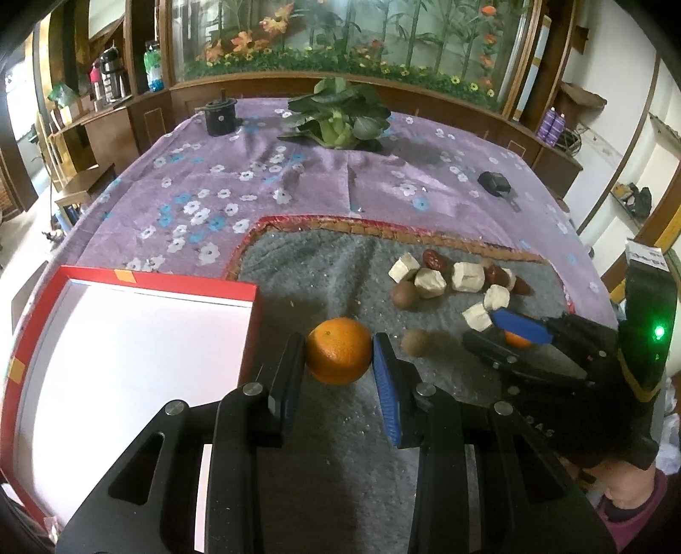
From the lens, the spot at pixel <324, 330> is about 11.9 cm away.
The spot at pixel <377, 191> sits 31.8 cm from the camera.
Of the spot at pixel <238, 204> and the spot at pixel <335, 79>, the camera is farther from the spot at pixel <335, 79>.
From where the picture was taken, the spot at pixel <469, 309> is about 21.0 cm away.
